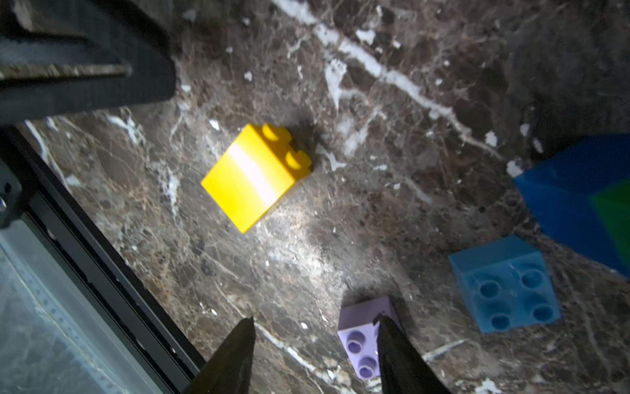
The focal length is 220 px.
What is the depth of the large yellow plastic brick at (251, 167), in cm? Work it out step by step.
Actual span ≈ 3.1 cm
Opposite edges: (231, 145), (279, 197)
Span in the image = √((279 − 231)² + (197 − 145)²) = 71 px
Depth = focal length × actual span / span in the image = 220 × 3.1 / 71 = 9.6 cm
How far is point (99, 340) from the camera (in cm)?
20.8
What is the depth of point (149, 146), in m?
0.149
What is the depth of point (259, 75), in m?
0.121
